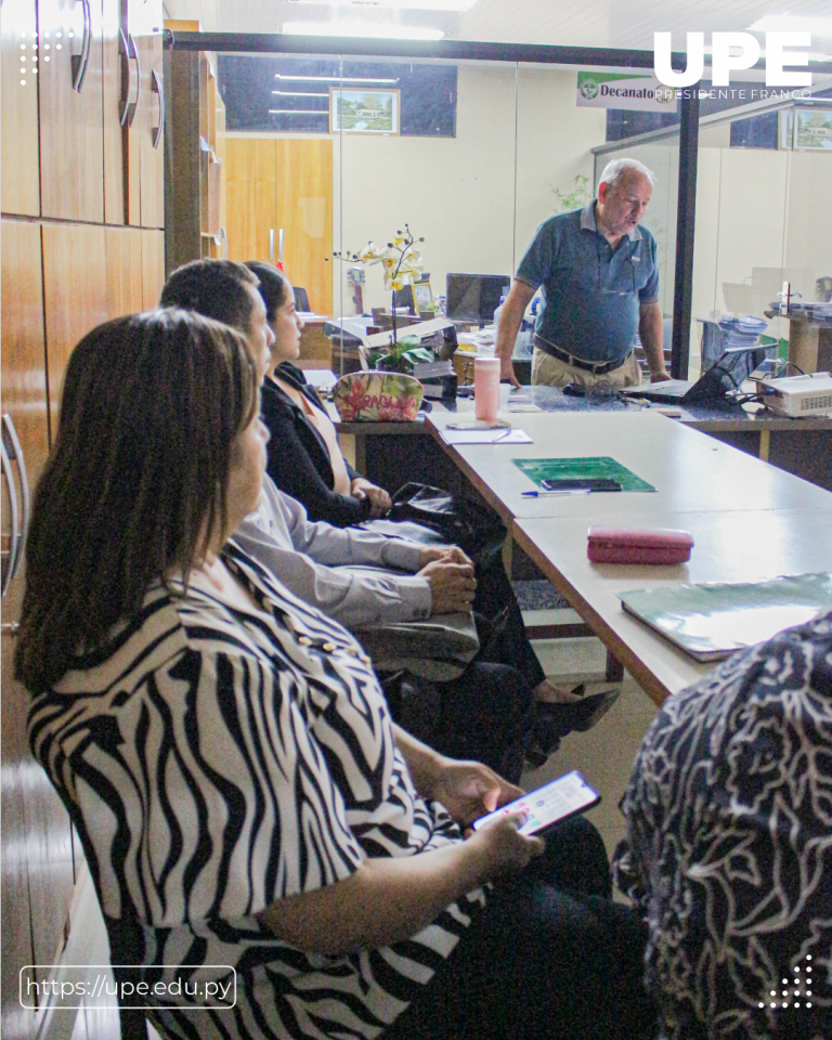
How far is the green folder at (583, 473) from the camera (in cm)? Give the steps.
Edges: (513, 460), (654, 490)
True size parallel to the image plane ≈ 33.3 cm
Size in pixels = √((654 − 513)² + (490 − 460)²) = 144 px
Focal length ≈ 1040 px
Depth = focal length × true size / size in pixels = 1040 × 33.3 / 144 = 240.5 cm
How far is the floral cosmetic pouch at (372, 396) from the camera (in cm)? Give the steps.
Edges: (333, 396), (423, 396)
True size parallel to the image plane ≈ 28.2 cm
Size in pixels = 423 − 333 = 90 px
Depth = focal length × true size / size in pixels = 1040 × 28.2 / 90 = 325.9 cm
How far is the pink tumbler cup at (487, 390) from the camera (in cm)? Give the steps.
Edges: (487, 357), (487, 422)
True size parallel to the image plane ≈ 19.5 cm
Size in pixels = 422 − 357 = 65 px
Depth = focal length × true size / size in pixels = 1040 × 19.5 / 65 = 312.0 cm
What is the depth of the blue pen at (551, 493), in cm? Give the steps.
Edges: (521, 494), (590, 490)
True size parallel to the image plane ≈ 14.6 cm
Size in pixels = √((590 − 521)² + (494 − 490)²) = 69 px
Depth = focal length × true size / size in pixels = 1040 × 14.6 / 69 = 220.1 cm
